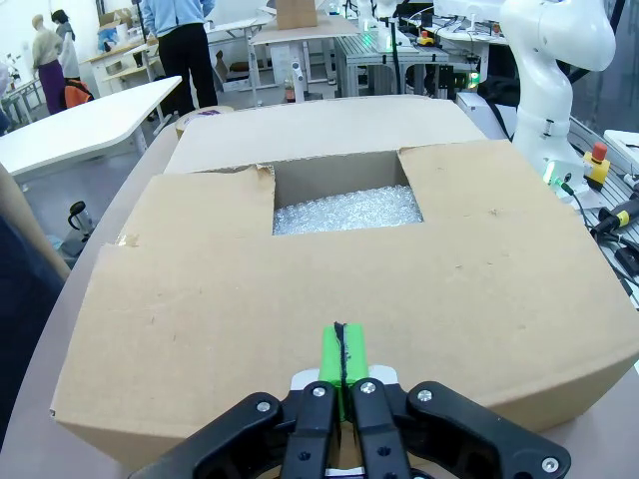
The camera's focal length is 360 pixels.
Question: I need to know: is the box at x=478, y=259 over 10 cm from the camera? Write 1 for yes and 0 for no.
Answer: 1

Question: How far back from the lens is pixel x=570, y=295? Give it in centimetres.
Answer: Around 16.8 cm.

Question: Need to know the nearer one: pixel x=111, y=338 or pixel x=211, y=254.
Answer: Looks like pixel x=111, y=338.

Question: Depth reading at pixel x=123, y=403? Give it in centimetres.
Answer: 14.6 cm, roughly.

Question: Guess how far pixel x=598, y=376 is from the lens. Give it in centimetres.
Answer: Approximately 14.7 cm.

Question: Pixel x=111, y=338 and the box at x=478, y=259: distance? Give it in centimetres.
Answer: It's about 21.1 cm.

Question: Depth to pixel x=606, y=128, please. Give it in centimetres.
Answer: About 250.3 cm.

